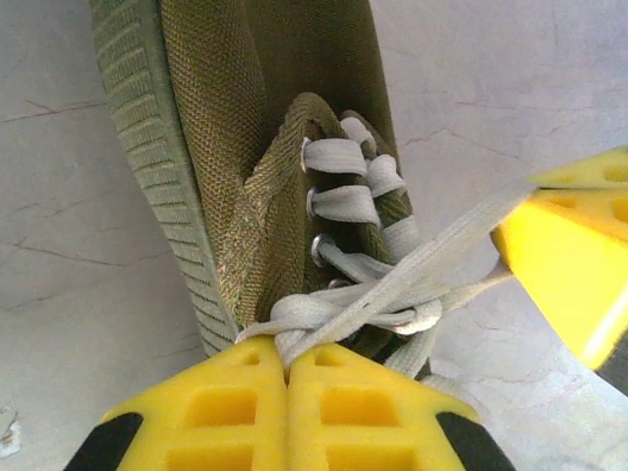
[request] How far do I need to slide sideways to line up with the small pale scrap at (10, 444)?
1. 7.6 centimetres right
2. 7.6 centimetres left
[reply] 2
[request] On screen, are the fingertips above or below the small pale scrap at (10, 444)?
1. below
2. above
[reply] 2
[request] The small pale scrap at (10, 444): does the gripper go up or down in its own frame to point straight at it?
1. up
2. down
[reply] 2
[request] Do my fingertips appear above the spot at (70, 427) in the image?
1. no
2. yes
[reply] 2
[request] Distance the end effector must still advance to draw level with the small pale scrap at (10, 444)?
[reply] 1.6 centimetres
